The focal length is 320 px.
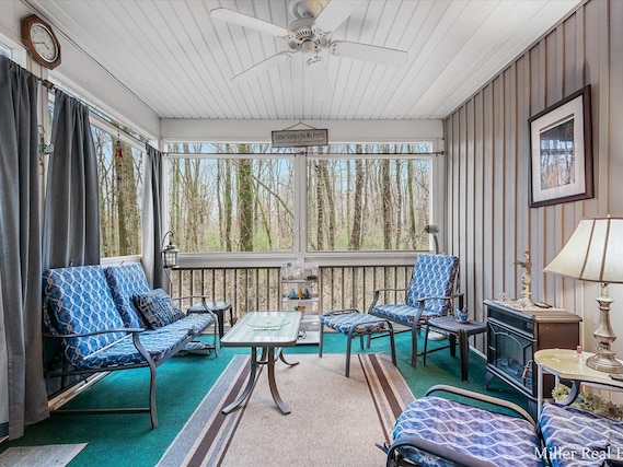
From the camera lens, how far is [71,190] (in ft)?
8.11

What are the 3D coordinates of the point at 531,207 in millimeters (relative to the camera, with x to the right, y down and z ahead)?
(1748, -208, 2536)

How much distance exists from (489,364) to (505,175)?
1641mm

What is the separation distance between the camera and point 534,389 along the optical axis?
2057 millimetres

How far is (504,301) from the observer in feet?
8.21

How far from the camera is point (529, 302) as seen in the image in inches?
90.2

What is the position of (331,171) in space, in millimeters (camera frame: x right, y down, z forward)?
(262, -828, 4271)

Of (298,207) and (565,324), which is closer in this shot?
(565,324)

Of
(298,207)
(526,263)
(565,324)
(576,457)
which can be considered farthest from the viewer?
(298,207)

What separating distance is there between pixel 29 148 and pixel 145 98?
1.86m

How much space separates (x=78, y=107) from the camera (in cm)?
251

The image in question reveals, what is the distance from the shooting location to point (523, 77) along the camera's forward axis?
2.62m

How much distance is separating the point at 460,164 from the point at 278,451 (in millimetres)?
3412

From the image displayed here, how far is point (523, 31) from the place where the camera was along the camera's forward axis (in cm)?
233

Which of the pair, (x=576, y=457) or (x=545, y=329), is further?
(x=545, y=329)

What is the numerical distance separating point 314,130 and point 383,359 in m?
2.78

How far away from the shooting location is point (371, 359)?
127 inches

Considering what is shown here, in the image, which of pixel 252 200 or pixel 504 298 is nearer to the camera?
pixel 504 298

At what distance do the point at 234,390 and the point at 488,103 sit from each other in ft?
11.5

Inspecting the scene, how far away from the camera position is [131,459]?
1788mm

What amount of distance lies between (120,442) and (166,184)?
306cm

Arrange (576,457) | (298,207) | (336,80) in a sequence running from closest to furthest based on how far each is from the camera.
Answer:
(576,457)
(336,80)
(298,207)

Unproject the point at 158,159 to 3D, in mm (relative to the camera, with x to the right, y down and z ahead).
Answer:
(-1879, -913, 3970)
